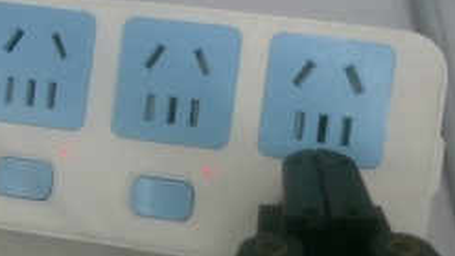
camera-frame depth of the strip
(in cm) Looks like 10.9 centimeters.
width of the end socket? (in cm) Somewhere near 3.5 centimeters.
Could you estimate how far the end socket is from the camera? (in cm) Roughly 10.9 centimeters.
